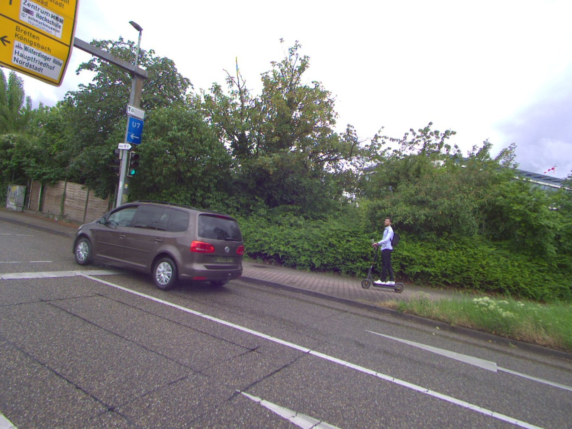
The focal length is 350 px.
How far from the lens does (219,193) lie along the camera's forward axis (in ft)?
46.9

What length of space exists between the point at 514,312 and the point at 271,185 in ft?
33.3

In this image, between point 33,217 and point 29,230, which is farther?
point 33,217

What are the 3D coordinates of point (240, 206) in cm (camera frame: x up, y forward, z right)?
(34, 1529, -196)

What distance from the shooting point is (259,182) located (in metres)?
15.2

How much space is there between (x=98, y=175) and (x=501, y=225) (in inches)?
666

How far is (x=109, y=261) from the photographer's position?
743 cm

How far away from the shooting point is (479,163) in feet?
51.4

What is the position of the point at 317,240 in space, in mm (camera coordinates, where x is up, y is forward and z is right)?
(-880, 12435, 1131)

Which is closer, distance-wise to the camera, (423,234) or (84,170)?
(423,234)

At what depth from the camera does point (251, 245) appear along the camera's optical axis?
719cm

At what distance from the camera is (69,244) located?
11604 millimetres

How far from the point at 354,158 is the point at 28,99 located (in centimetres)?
2061

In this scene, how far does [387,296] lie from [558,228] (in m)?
6.50

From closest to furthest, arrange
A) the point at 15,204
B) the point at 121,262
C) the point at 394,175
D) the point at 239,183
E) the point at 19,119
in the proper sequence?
the point at 121,262
the point at 239,183
the point at 394,175
the point at 15,204
the point at 19,119

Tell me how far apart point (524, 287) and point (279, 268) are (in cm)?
835

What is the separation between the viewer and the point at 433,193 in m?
12.8

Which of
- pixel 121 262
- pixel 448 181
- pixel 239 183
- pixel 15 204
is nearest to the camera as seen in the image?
pixel 121 262

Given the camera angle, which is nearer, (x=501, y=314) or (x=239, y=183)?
(x=501, y=314)

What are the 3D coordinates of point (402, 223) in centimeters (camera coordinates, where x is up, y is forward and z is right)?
(-31, 1271, 423)

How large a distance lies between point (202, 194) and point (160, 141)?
259cm

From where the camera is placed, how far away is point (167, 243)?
6794 mm

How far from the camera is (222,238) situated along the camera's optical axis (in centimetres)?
782
